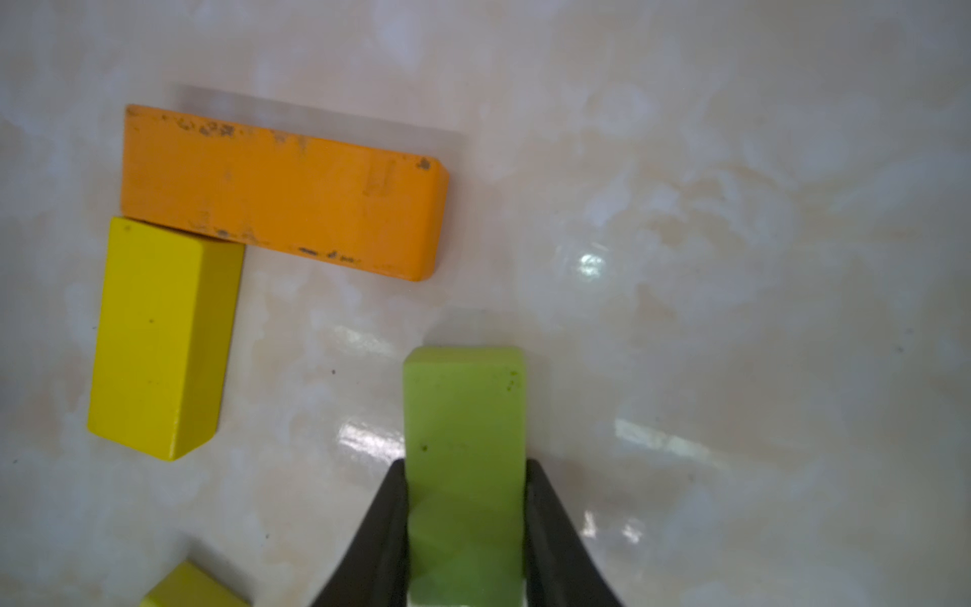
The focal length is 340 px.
### As seen by the hand camera, should the hand move up or down to line up on the green block at pixel (466, 409)?
up

### Sideways, where's the green block at pixel (466, 409) compared to the fingertips? (in inches)
0.1 inches left

